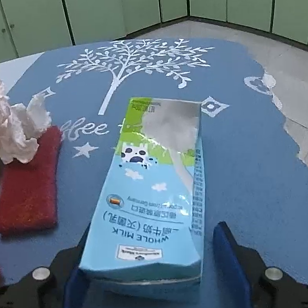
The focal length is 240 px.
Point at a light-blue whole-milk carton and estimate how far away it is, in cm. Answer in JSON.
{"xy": [152, 194], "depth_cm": 11.9}
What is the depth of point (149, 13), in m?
1.80
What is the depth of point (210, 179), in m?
0.15
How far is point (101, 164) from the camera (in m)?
0.17
